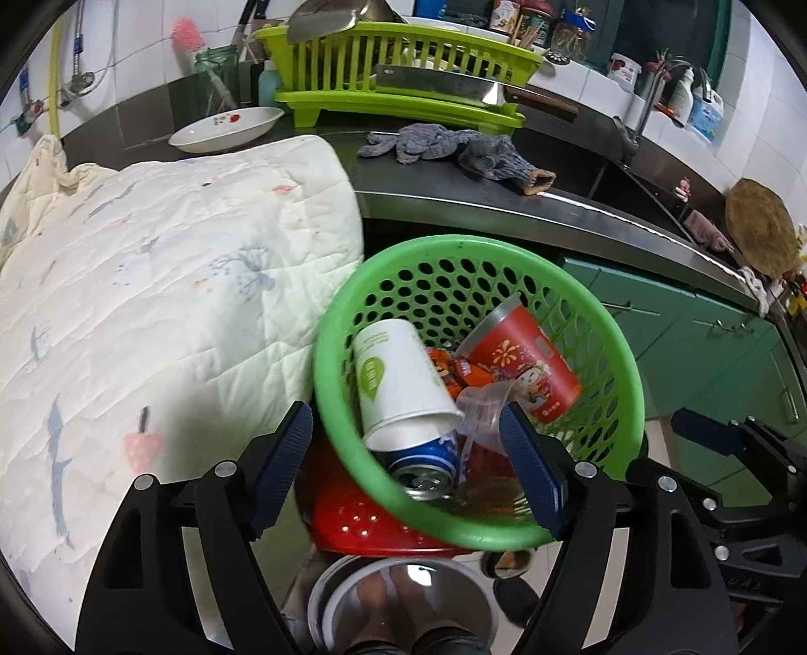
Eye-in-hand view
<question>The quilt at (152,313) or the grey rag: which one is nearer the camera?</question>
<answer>quilt</answer>
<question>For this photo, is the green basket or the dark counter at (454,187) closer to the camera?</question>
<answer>green basket</answer>
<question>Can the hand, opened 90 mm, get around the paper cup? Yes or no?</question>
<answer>yes</answer>
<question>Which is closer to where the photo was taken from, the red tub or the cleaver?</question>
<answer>red tub</answer>
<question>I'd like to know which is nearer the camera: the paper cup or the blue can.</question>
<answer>paper cup</answer>
